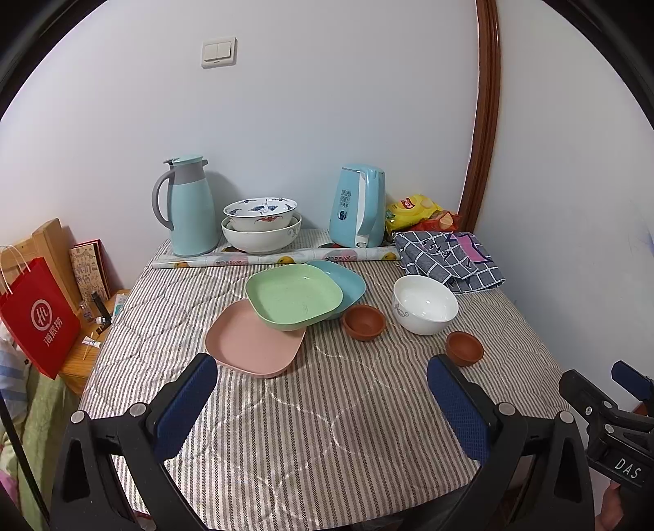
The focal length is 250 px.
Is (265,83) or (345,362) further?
(265,83)

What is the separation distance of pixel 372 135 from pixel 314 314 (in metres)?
0.530

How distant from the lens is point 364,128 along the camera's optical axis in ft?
1.921

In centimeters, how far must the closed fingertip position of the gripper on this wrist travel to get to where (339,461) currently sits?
20.2

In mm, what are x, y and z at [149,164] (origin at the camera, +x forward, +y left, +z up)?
(520, 484, 335)

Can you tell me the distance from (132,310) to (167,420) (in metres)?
0.470

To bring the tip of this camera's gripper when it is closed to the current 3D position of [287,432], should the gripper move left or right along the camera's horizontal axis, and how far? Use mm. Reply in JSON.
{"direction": "left", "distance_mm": 43}

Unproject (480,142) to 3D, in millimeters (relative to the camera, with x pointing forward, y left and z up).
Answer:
(599, -509, 460)

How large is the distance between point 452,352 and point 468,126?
728 mm

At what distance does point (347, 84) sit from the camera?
506 mm

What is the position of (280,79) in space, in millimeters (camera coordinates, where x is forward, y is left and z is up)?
(475, 108, 519)

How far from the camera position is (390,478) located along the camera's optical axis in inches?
8.62

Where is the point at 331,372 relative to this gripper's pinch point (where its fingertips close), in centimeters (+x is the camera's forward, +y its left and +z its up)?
(21.1, -1.3, -9.1)

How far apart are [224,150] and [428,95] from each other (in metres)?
0.606

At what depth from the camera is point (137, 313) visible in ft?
1.293

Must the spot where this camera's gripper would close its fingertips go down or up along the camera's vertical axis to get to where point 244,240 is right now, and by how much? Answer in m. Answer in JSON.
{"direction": "up", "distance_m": 0.128}

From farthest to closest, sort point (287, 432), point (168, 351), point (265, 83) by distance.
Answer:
point (265, 83), point (168, 351), point (287, 432)

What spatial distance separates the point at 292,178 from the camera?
2.095 ft

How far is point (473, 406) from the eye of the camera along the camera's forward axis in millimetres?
69

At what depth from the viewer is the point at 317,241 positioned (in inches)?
25.94

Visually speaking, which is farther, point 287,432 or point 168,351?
point 168,351

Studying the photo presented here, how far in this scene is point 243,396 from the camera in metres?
0.297

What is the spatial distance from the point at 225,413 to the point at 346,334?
0.226 m

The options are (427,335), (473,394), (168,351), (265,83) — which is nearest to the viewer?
(473,394)

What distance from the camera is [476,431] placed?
63 millimetres

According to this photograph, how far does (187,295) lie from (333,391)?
0.338 m

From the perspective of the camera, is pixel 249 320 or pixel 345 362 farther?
pixel 249 320
